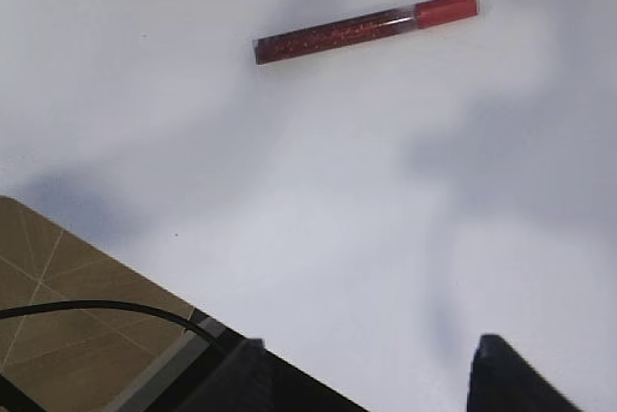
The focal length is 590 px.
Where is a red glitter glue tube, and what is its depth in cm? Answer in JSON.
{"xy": [424, 15], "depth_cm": 32.5}
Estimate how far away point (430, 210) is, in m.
0.33
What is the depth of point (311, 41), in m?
0.34
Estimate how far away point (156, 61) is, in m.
0.38
